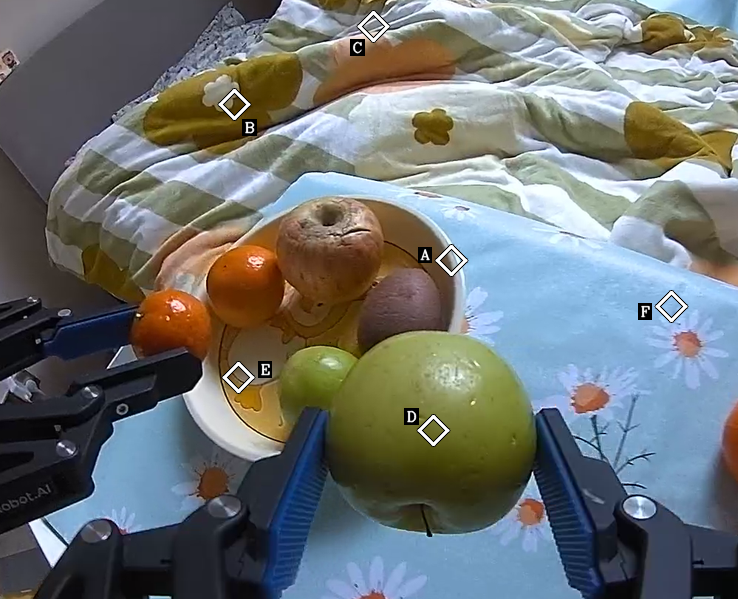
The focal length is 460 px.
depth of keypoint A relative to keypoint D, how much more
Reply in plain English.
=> Roughly 17.8 centimeters farther from the camera.
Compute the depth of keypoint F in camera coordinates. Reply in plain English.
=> Looks like 24.4 centimeters.
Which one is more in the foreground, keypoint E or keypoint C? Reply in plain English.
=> Keypoint E is closest.
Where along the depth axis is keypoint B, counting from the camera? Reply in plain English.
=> 79.8 centimeters or so.
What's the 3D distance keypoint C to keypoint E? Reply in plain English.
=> I'd say 78.9 centimeters.
